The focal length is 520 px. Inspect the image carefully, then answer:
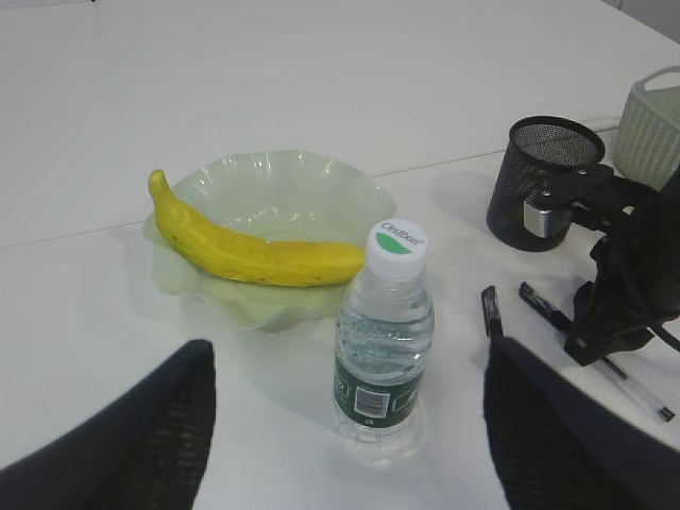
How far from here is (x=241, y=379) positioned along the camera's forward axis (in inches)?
15.97

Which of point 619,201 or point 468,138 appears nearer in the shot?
point 619,201

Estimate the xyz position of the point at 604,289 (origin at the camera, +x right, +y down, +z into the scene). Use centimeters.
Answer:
(19.2, 3.8, 38.6)

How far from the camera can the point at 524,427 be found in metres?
0.097

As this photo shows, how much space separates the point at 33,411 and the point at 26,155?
34.4 cm

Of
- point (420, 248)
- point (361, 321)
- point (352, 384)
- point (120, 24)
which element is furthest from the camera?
point (120, 24)

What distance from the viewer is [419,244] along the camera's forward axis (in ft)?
0.860

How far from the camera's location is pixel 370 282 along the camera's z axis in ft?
0.910

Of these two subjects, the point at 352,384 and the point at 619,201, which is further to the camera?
the point at 619,201

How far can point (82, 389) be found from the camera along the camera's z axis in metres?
0.396

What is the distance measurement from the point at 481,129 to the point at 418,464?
1.509ft

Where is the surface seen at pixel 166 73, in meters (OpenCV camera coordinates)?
(-0.254, -0.238, 0.763)

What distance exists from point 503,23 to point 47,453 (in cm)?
101.5

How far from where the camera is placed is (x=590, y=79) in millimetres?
801

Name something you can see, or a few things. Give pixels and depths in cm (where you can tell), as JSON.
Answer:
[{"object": "grey-green basket", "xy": [655, 122], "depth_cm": 54.7}, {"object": "green plate", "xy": [276, 182], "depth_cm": 53.3}, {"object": "pen holder", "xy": [542, 175], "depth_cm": 46.4}, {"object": "water bottle", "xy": [385, 341]}, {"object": "banana", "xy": [255, 255], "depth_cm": 45.8}]

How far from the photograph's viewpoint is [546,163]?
456 millimetres

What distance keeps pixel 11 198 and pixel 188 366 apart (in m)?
0.553

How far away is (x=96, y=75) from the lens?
749mm
